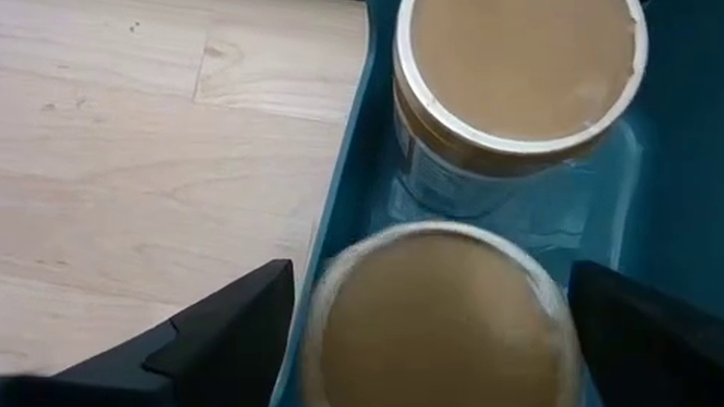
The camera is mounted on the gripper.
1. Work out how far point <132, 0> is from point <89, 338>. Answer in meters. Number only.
0.161
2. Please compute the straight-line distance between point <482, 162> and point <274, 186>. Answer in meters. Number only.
0.128
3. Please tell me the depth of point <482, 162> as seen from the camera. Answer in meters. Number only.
0.115
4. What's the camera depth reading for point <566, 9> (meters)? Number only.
0.110
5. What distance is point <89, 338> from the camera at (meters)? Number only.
0.219
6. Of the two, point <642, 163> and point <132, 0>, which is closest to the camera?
point <642, 163>
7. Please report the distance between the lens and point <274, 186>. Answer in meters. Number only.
0.223
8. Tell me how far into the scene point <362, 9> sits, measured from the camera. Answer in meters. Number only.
0.231
